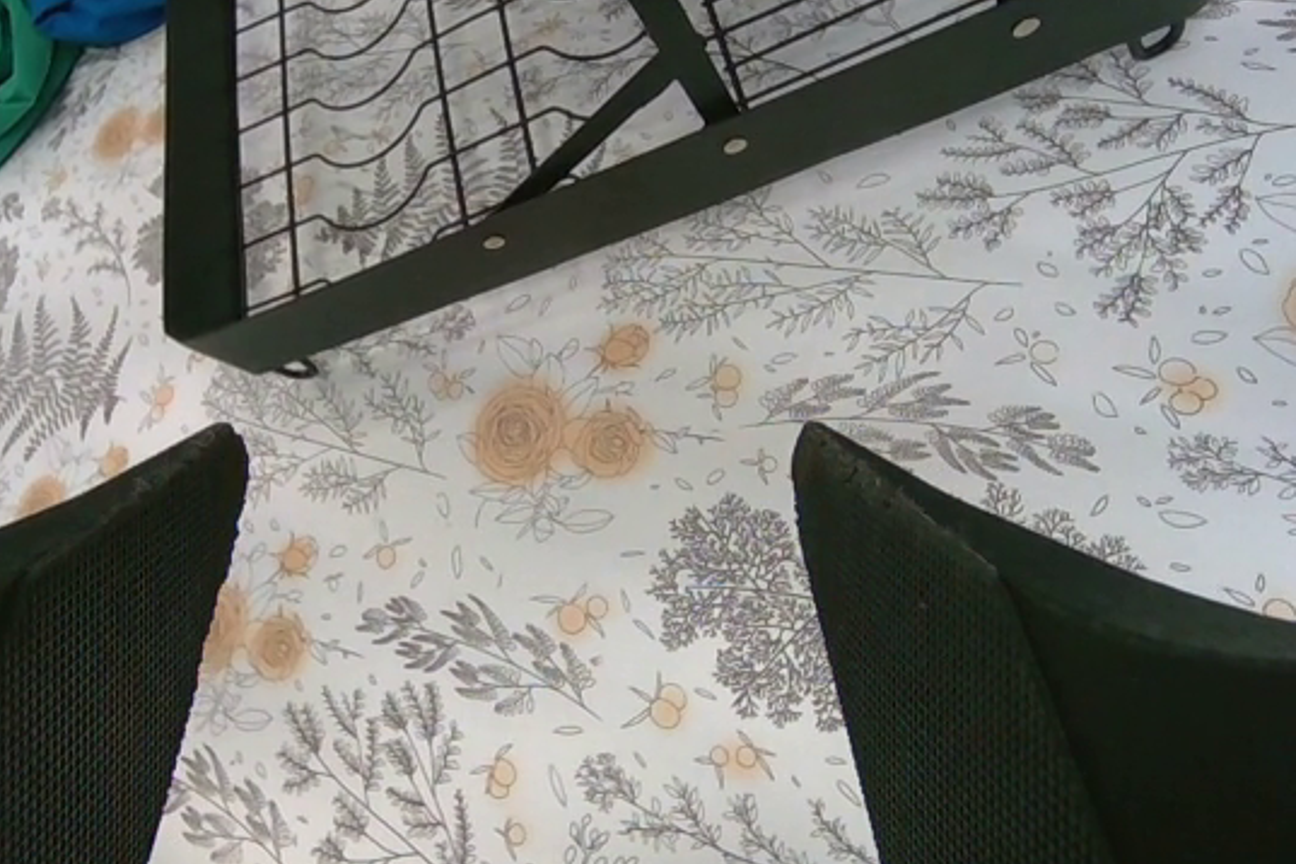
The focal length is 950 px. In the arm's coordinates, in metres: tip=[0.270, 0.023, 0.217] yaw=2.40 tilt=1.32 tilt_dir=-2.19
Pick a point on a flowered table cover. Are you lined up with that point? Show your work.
Flowered table cover: pixel (515, 650)
Going straight down, the gripper lands at: (795, 603)
Offset right in the image ≈ -0.106 m
Offset up in the image ≈ -0.010 m
Image right, in the arm's axes = (cos(yaw), sin(yaw)) = (cos(2.40), sin(2.40)) = (-0.737, 0.675)
Image up, in the arm's axes = (-sin(yaw), cos(yaw)) = (-0.675, -0.737)
Move = offset right × image right + offset up × image up = -0.106 × (-0.737, 0.675) + (-0.010) × (-0.675, -0.737) = (0.085, -0.064) m
Target = tip + move = (0.270, 0.023) + (0.085, -0.064) = (0.355, -0.041) m
Length of the move = √(0.085² + (-0.064)²) = 0.106 m
Lined up (within 0.02 m)? 0.106 ≥ 0.02, so no
